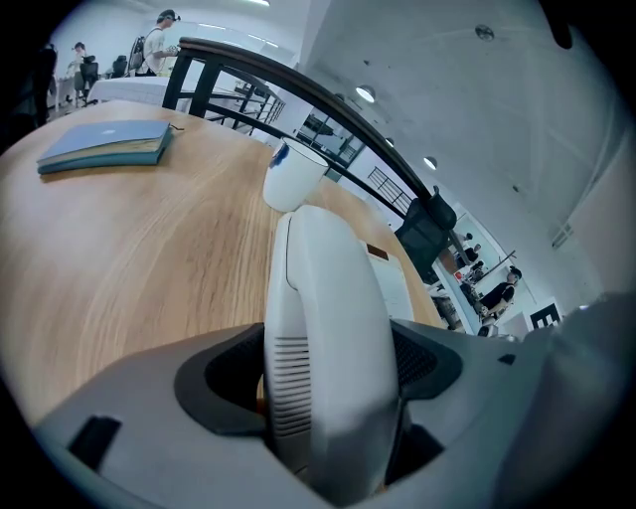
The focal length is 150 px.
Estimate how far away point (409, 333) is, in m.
0.071
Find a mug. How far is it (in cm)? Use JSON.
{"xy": [296, 168], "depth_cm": 17.2}
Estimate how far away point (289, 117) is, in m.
4.961
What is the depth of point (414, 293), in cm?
33.9
